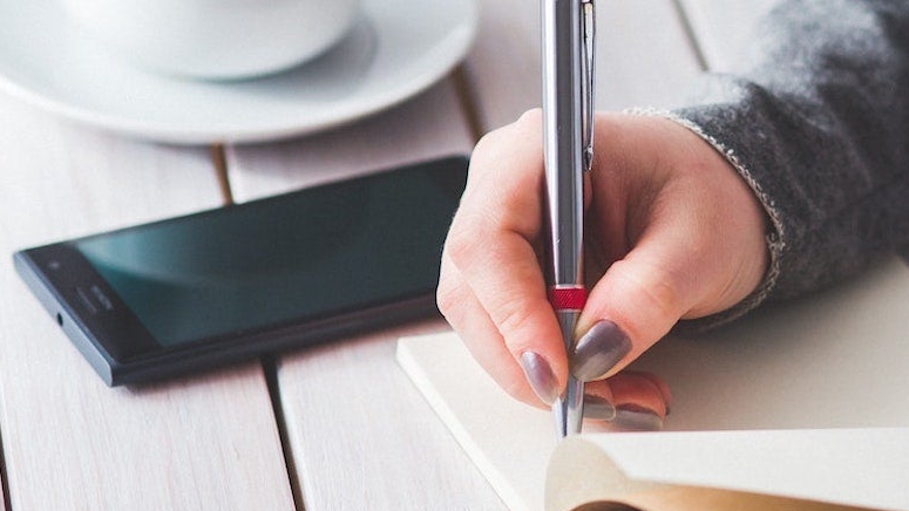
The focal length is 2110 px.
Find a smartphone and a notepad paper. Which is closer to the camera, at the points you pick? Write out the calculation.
Smartphone: pixel (251, 272), depth ≈ 57.8 cm
Notepad paper: pixel (762, 434), depth ≈ 48.3 cm
Compare the depths: 48.3 < 57.8
Closer: notepad paper
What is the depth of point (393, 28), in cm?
69.1
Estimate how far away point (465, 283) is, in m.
0.528
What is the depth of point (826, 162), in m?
0.588
